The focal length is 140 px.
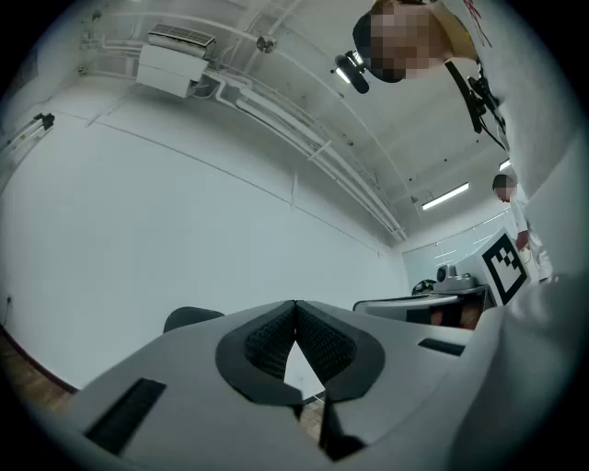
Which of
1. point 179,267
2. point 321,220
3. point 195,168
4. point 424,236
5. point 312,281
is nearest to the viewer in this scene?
point 179,267

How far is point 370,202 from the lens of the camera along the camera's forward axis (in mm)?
2251

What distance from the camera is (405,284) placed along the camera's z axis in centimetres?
327.2

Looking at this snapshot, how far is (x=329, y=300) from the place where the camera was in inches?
59.10

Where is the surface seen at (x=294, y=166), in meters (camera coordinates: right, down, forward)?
(-0.011, -0.955, 1.844)

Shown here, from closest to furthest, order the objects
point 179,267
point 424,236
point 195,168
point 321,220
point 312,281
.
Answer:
point 179,267, point 195,168, point 312,281, point 321,220, point 424,236

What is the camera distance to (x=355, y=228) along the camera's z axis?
2.460m

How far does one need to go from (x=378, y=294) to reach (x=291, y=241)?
2.220 m

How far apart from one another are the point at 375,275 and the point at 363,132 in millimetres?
2717

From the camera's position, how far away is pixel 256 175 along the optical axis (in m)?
1.382

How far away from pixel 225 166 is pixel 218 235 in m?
0.696

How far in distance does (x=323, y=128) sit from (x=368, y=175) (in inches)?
47.34

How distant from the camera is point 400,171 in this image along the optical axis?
2553 mm

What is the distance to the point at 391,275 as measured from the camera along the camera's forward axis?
10.260 ft

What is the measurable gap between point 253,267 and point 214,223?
18.28 inches

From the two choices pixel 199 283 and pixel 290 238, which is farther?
pixel 290 238

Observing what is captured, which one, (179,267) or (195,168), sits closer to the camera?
(179,267)

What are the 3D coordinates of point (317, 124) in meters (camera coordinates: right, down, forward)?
(0.308, -1.526, 1.618)

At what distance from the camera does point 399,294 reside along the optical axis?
10.526 feet

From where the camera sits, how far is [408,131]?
1.786m

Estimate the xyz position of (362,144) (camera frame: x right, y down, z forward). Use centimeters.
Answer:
(130.0, -173.7, 225.8)

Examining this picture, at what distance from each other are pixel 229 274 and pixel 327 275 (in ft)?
3.602

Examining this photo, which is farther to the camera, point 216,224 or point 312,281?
point 312,281
